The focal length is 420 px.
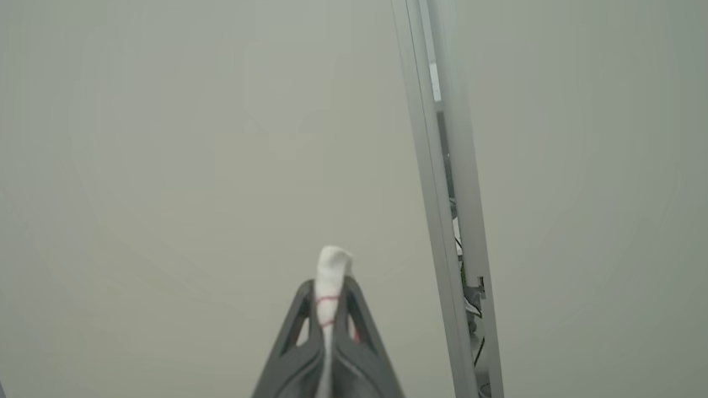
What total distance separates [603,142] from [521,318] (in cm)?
25.6

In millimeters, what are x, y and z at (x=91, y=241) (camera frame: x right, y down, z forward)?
(-474, 77, 706)

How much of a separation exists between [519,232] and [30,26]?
86.4cm

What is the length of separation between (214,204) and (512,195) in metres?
0.447

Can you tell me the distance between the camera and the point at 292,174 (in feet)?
2.070

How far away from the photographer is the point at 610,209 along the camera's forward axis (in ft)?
1.801

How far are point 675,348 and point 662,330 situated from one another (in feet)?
0.098

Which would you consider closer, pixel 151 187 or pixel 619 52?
pixel 619 52

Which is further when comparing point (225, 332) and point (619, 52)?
point (225, 332)

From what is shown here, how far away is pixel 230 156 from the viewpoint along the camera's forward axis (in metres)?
0.645

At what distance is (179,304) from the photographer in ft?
2.263

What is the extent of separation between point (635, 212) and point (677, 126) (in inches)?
4.36

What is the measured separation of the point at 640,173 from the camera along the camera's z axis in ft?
1.753

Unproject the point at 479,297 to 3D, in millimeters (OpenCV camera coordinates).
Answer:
(180, 143, 609)

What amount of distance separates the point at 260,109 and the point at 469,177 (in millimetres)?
323

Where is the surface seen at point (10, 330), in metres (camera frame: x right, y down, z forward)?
(-0.701, 0.269, 0.766)

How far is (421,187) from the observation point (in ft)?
1.971

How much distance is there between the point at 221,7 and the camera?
0.619 m

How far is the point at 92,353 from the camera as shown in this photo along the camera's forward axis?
0.736 metres

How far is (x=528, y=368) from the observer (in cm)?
60.1
